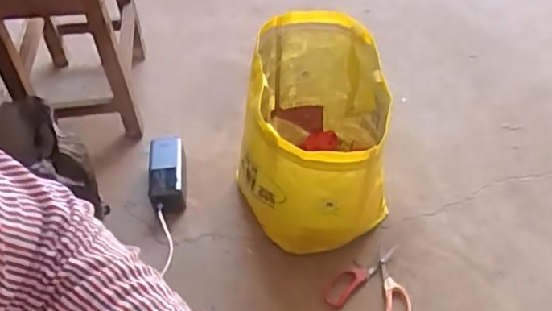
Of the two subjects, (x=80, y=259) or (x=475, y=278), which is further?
(x=475, y=278)

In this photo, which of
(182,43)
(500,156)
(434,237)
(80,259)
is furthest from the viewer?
(182,43)

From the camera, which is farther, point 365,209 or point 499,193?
point 499,193

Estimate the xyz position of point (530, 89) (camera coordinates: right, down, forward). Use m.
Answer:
(0.502, -0.128, 1.108)

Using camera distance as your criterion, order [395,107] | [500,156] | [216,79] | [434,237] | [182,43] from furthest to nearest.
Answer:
1. [182,43]
2. [216,79]
3. [395,107]
4. [500,156]
5. [434,237]

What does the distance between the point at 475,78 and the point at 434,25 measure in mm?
162

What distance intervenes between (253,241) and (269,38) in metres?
0.319

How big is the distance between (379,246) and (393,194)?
0.338 ft

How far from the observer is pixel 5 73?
960 mm

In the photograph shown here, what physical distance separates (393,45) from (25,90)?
74.5 cm

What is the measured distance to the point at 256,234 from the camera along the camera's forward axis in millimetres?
902

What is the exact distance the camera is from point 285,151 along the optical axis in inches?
28.19

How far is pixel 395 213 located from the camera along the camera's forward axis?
3.026ft

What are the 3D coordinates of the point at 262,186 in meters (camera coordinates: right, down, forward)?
(-0.018, 0.045, 0.815)

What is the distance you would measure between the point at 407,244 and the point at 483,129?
306 millimetres

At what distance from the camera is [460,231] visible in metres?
0.901

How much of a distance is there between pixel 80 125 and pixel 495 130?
77.3 centimetres

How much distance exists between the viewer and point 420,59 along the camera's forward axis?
120.5 centimetres

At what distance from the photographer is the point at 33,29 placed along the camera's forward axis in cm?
115.0

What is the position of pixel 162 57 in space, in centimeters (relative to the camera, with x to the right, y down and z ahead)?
(-26.8, -23.1, 140.5)

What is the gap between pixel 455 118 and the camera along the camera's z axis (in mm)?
1054

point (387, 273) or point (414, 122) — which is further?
point (414, 122)

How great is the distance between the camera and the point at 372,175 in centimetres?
72.7
